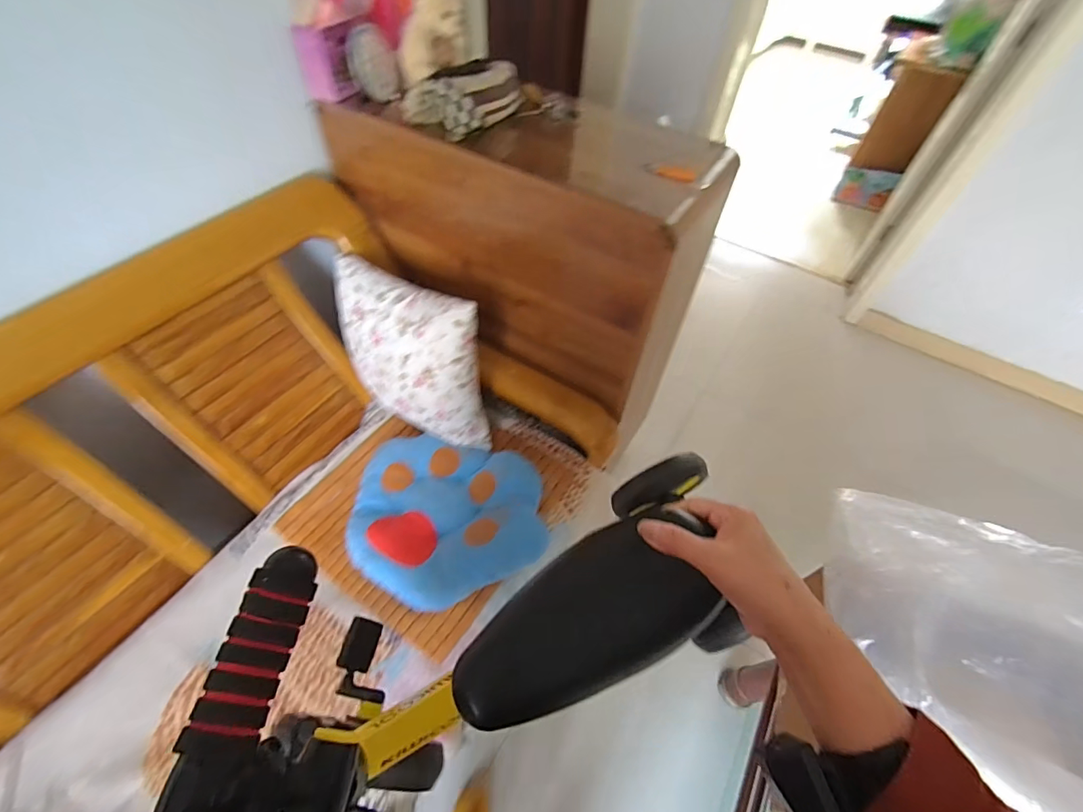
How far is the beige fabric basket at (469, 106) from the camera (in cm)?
84.9
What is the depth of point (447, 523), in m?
0.950
